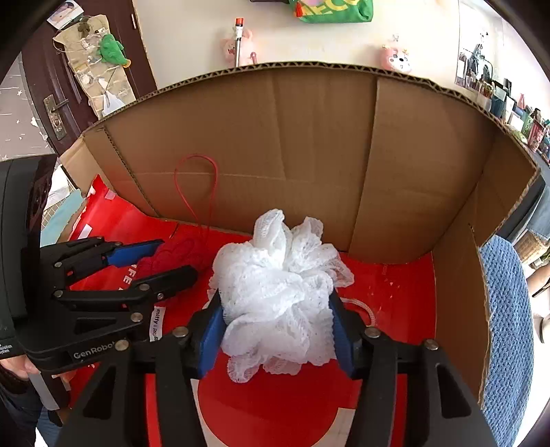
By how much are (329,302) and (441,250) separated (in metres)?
0.092

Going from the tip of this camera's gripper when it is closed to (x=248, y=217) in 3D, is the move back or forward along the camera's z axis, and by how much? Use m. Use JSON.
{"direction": "forward", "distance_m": 0.041}

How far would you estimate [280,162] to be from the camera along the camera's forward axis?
11.6 cm

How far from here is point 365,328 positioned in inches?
3.09

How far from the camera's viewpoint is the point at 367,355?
0.220 feet

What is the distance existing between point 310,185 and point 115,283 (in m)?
0.220

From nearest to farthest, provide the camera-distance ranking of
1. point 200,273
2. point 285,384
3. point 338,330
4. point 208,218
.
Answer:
point 338,330, point 285,384, point 200,273, point 208,218

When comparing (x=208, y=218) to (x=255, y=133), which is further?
(x=208, y=218)

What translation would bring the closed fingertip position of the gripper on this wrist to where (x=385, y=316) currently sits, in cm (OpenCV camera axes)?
(8.0, 2.1, 0.4)

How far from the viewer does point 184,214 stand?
0.199 meters

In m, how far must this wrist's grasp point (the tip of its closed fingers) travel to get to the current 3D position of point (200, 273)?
0.076

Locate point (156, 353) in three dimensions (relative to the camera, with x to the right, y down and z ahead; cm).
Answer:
(-4.6, 4.5, 6.4)

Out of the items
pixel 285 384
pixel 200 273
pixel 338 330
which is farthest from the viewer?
pixel 200 273

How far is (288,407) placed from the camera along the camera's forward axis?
0.351 feet

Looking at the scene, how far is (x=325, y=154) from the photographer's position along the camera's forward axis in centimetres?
10.3

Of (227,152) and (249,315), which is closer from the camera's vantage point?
(249,315)

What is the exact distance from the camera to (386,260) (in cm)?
15.4

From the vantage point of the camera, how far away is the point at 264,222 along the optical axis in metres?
0.117

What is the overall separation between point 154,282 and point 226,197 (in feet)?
0.271

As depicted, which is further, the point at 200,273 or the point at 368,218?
the point at 200,273

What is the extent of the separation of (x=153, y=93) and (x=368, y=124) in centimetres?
12.5

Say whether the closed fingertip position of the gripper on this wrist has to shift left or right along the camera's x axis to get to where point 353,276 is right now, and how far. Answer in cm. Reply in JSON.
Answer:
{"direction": "right", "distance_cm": 4.6}

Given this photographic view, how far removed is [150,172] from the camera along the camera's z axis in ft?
0.520

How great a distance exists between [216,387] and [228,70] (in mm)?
191

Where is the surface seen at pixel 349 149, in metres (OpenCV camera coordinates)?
(0.037, -0.045, 0.095)

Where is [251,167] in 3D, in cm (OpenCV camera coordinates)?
(-1.5, -4.4, 12.7)
